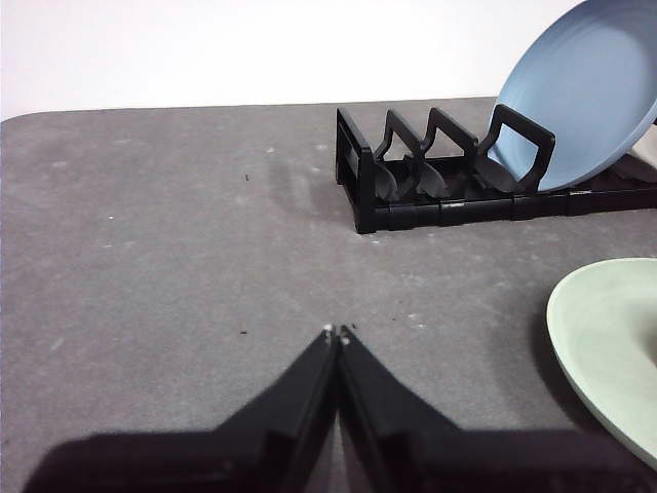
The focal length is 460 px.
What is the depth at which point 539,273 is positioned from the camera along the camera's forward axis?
36.3 centimetres

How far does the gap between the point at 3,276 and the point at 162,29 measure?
45.9 cm

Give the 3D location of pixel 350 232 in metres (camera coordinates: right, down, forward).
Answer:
(0.013, -0.013, 0.411)

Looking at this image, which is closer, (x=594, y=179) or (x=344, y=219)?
(x=344, y=219)

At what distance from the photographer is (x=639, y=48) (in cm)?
40.9

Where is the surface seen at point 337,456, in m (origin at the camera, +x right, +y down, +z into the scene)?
(0.000, 0.104, 0.232)

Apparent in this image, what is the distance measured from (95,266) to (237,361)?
157mm

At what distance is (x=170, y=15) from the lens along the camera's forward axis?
2.162 feet

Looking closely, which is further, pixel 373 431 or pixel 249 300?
pixel 249 300

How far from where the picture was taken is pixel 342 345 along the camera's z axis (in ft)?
0.38

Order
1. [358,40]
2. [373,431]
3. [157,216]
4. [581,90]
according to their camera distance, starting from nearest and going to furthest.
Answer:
[373,431] < [157,216] < [581,90] < [358,40]

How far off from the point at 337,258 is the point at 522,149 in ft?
0.85

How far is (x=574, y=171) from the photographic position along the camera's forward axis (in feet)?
1.38

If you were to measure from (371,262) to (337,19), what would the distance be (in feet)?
1.57

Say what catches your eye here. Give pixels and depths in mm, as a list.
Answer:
- green plate (606, 340): 298 mm

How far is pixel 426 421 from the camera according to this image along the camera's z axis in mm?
80

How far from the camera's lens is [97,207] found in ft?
1.44

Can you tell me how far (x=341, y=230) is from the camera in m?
0.41
